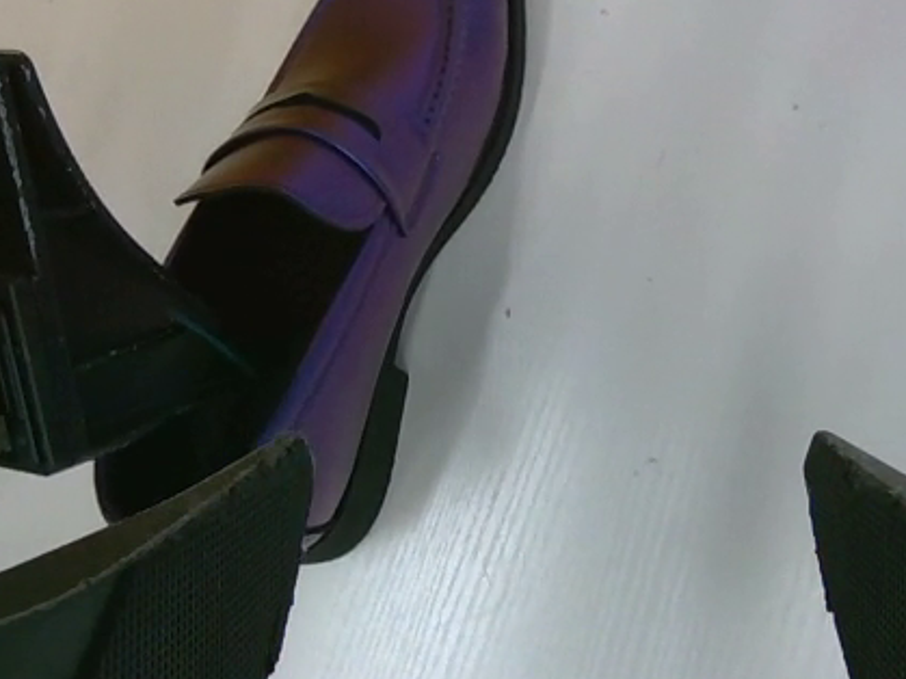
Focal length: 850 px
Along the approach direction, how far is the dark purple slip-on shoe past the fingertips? 152 mm
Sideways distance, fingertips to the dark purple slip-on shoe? Left by 63 mm
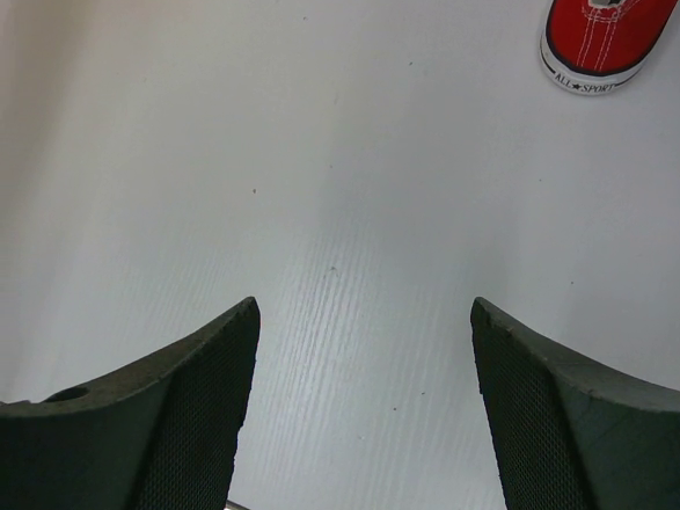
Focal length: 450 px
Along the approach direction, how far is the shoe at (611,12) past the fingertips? 147 mm
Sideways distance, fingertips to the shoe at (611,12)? Right by 121 mm
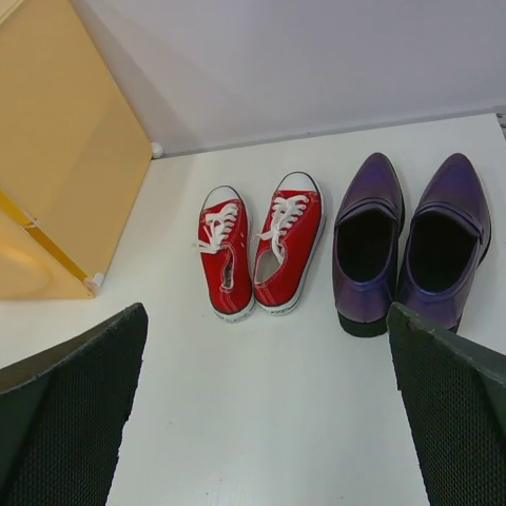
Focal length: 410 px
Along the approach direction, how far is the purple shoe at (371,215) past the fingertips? 297 mm
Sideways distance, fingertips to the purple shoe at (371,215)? Right by 133 mm
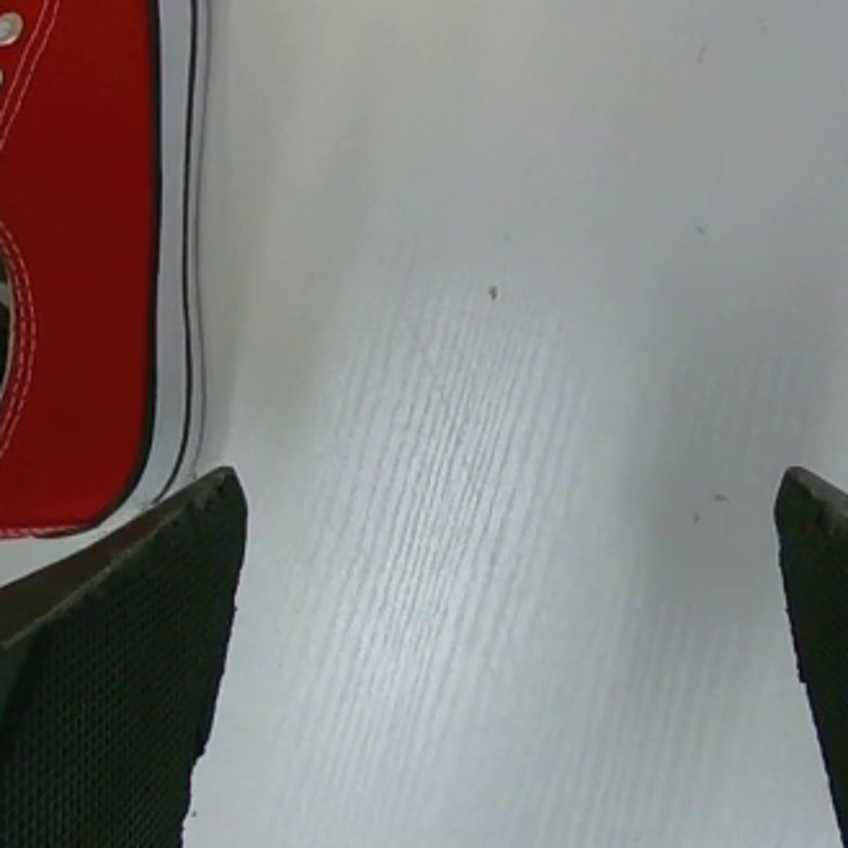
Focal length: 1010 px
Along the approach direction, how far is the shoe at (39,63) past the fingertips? 148 mm
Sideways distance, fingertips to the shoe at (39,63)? Left by 122 mm
